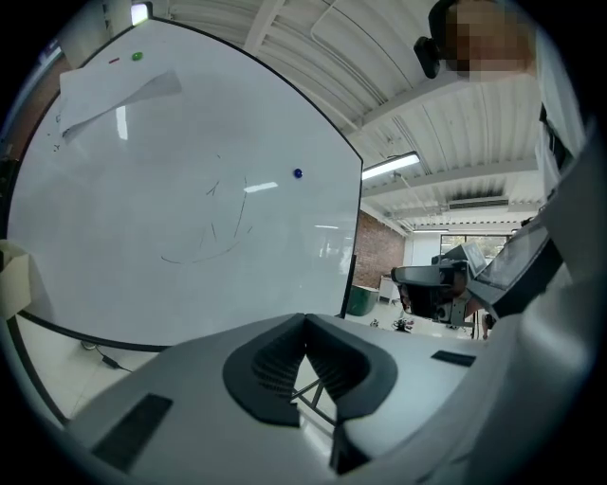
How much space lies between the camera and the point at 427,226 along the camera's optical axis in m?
5.104

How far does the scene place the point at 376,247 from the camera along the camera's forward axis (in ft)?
15.804

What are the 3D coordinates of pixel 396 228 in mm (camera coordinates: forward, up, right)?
(5363, 498, 3855)

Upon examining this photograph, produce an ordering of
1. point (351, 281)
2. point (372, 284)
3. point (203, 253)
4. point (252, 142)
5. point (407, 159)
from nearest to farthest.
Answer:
point (203, 253)
point (252, 142)
point (351, 281)
point (407, 159)
point (372, 284)

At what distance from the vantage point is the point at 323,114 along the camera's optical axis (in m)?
0.550

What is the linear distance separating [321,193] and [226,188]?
361 millimetres

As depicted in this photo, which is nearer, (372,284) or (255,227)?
(255,227)

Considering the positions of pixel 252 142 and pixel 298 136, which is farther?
pixel 298 136

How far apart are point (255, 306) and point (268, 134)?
1.749 feet

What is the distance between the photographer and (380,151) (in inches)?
87.56

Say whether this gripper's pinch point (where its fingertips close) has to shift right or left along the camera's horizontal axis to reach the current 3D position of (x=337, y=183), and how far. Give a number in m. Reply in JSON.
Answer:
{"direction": "right", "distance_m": 0.145}

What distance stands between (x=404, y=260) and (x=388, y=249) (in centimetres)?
153.9

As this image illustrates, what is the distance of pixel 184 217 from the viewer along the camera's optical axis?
26.1 cm

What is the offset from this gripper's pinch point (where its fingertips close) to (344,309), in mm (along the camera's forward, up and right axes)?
(650, -341, 224)

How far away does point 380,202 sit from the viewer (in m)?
4.361

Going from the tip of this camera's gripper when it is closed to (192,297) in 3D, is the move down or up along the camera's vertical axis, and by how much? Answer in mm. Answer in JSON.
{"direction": "down", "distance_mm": 83}

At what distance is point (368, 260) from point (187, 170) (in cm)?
500.8

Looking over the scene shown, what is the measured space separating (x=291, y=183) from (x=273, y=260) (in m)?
0.259

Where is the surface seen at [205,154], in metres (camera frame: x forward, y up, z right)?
(0.274, 0.207, -0.238)

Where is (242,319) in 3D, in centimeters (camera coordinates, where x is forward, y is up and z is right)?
(36.4, -22.9, -17.9)

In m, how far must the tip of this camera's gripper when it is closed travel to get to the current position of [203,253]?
0.308

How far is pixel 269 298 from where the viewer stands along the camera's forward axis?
1.405ft

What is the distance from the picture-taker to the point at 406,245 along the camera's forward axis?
232.98 inches

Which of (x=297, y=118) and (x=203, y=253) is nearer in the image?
(x=203, y=253)

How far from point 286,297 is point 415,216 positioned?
5529 millimetres

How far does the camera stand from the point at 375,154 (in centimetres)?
236.9

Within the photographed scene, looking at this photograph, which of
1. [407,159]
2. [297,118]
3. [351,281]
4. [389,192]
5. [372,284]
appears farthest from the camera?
[372,284]
